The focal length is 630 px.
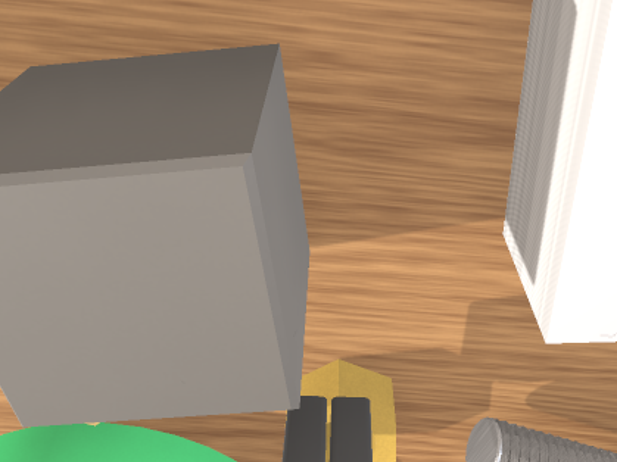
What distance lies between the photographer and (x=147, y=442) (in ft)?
0.549

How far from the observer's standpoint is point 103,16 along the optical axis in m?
0.111

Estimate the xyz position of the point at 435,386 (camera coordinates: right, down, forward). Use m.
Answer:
(0.032, 0.039, 0.158)

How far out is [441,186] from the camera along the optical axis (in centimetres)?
12.6

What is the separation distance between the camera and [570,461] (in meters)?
0.146

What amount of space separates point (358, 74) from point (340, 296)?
0.171 ft

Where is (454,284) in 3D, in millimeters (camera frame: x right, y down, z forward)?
(33, 12, 140)

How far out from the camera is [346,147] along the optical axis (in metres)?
0.122

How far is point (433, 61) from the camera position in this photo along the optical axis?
11.2cm

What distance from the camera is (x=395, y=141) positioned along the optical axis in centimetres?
12.1

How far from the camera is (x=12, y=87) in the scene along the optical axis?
106 millimetres
